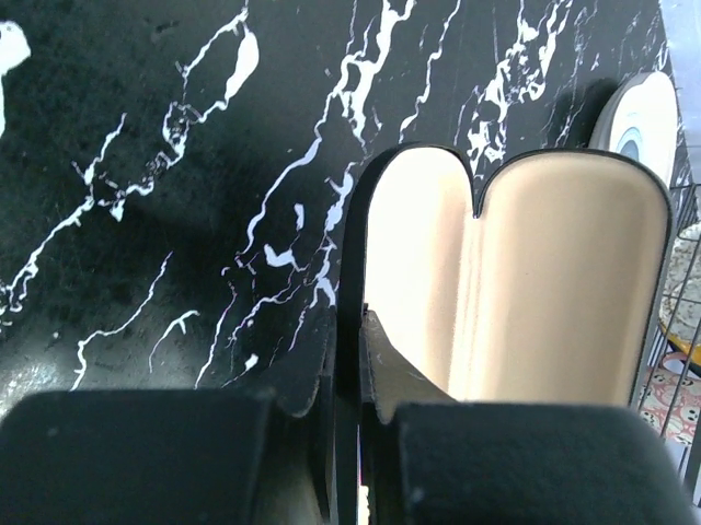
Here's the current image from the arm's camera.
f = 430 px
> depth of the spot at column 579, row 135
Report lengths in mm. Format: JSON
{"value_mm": 359}
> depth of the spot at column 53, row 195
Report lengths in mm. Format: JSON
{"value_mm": 130}
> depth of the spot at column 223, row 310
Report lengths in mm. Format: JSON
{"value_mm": 176}
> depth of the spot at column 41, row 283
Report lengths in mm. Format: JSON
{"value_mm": 132}
